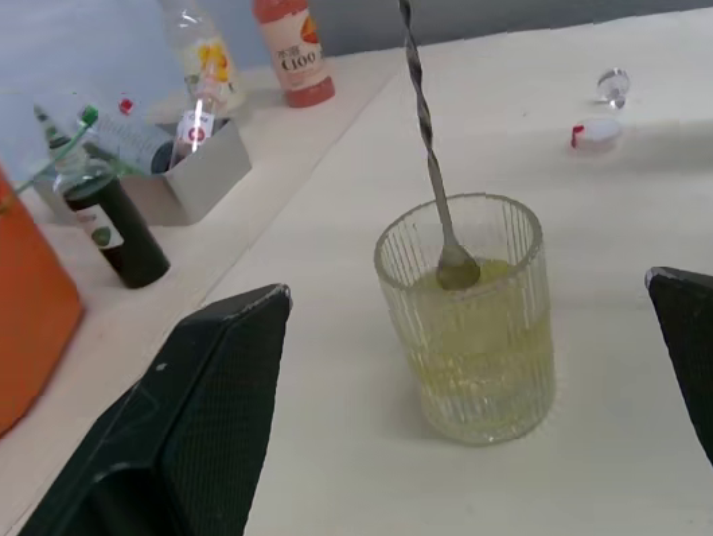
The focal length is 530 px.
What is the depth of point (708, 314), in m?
0.082
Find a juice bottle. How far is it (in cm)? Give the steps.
Position in the image: (288, 26)
Edges: (258, 22), (306, 6)
Size in the image = √((306 - 258)² + (22 - 6)²) = 51 px
Real size ≈ 5.8 cm
Distance from the camera = focal length × real size / size in the image = 530 × 5.8 / 51 = 60.3 cm
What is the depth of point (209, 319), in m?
0.077
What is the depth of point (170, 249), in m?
0.445
